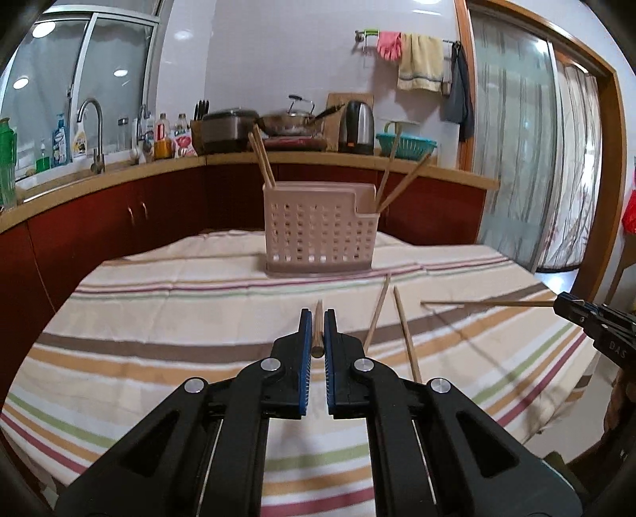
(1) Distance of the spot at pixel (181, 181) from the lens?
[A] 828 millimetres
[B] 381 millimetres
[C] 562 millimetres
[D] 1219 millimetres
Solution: A
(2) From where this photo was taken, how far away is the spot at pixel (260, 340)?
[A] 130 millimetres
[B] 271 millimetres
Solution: B
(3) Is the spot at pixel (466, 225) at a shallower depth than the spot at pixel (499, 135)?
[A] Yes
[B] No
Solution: A
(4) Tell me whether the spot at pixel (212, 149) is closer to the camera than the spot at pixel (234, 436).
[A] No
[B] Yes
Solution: A
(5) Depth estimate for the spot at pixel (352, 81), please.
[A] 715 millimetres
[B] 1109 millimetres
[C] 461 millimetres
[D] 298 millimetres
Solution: B
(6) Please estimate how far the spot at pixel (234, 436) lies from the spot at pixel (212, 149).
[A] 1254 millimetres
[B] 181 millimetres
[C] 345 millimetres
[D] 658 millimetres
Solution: A
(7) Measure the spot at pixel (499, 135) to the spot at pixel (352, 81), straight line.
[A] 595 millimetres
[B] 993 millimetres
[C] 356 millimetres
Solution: B
